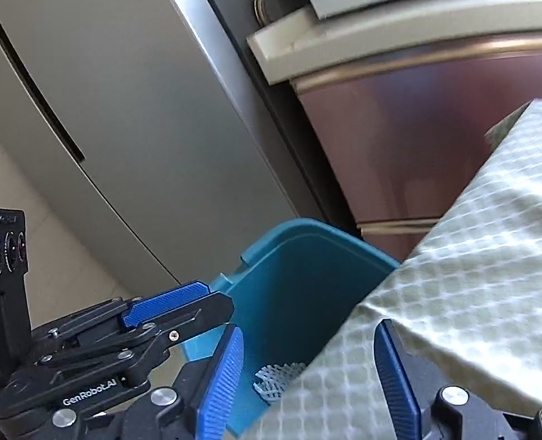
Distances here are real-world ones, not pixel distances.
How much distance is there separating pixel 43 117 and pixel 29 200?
0.474 m

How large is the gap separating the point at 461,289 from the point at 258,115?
447 mm

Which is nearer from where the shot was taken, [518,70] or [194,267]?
[518,70]

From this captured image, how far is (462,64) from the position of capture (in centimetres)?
38.8

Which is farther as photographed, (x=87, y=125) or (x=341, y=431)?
(x=87, y=125)

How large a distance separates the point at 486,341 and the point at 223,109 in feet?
1.536

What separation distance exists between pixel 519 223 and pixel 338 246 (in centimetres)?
18.1

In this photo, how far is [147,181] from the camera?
716mm

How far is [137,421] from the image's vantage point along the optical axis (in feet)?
0.214

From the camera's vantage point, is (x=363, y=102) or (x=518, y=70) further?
(x=363, y=102)

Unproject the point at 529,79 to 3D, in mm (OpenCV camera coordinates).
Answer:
(347, -206, 349)

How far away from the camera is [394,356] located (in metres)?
0.089

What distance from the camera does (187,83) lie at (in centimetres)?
49.3

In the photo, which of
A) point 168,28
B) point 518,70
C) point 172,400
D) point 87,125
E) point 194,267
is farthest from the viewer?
point 194,267

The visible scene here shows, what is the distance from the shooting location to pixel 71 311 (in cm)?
112.9

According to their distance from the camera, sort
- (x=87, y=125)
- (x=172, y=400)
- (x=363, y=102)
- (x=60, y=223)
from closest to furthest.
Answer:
(x=172, y=400) → (x=363, y=102) → (x=87, y=125) → (x=60, y=223)

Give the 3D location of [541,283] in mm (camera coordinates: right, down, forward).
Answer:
(142, 31, 139)

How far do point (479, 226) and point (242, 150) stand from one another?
1.377 feet

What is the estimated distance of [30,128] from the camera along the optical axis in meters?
0.772

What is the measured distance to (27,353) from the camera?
128mm

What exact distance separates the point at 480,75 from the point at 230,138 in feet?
1.280

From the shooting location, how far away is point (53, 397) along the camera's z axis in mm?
109

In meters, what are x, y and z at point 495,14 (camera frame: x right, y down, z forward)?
(0.277, -0.275, 0.316)
